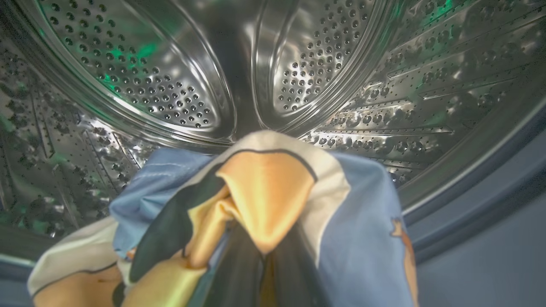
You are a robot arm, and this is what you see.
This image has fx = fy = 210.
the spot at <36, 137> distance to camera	0.222 m
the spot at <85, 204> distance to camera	0.226 m
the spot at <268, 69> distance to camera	0.333 m
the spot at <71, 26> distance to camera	0.266 m
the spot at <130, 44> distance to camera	0.296 m
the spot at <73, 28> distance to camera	0.268 m
